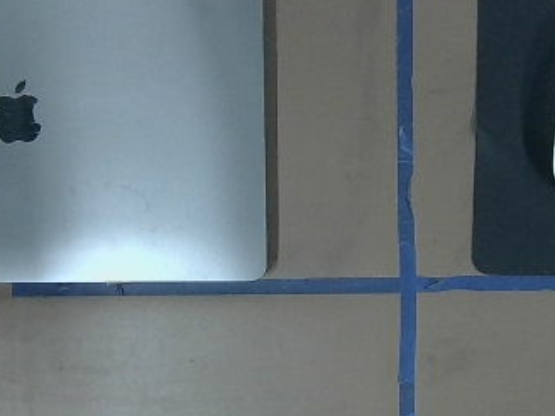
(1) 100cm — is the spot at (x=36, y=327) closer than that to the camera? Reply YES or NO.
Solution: YES
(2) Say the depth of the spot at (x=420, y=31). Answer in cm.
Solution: about 49.1cm
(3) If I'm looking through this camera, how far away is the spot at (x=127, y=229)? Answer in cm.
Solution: about 50.4cm
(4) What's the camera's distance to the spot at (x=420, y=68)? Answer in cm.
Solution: about 49.1cm
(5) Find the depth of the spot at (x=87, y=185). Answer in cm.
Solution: about 50.6cm
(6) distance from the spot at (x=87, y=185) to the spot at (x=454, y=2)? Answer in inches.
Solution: about 10.0in
